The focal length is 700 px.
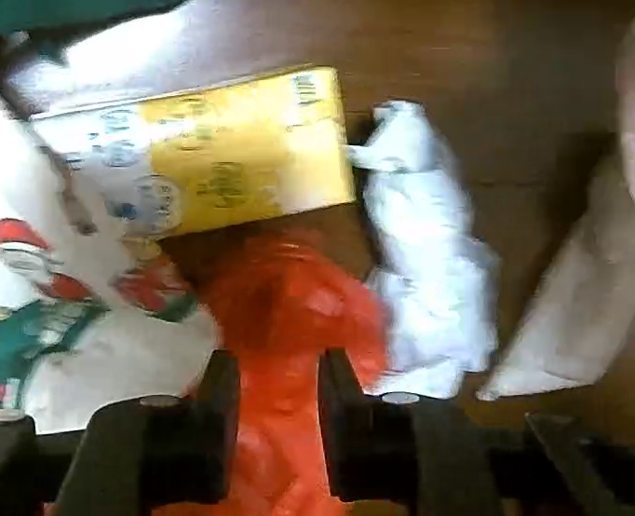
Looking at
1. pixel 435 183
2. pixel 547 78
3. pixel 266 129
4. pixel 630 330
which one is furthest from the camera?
pixel 630 330

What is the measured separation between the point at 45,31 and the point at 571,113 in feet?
0.753

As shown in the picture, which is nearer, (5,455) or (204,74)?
(5,455)

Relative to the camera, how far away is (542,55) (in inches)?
11.43

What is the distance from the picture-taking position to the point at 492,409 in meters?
0.328

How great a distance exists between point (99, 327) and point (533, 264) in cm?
19.8

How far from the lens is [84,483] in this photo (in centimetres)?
7.9

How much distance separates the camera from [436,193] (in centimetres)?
25.1

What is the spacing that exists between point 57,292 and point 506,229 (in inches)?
7.65

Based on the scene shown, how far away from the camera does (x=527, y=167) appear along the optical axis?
0.995 ft

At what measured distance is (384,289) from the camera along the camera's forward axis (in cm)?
28.4

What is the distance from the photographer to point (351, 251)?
288 millimetres

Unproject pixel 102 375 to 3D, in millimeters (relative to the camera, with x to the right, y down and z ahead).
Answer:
(-74, 42, 232)

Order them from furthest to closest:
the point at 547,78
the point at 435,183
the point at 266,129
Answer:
the point at 547,78
the point at 435,183
the point at 266,129

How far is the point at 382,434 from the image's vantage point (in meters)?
0.106

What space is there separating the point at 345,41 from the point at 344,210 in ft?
0.222

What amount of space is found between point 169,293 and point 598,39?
226mm

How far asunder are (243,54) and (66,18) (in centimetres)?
7.4

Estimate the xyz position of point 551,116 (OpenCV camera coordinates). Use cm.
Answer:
(10.7, -6.2, 30.0)

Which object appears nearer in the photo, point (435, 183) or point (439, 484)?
point (439, 484)

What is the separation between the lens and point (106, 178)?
20.8 cm

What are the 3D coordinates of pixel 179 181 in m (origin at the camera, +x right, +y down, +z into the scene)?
(-0.043, -0.024, 0.215)

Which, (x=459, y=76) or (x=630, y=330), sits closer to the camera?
(x=459, y=76)
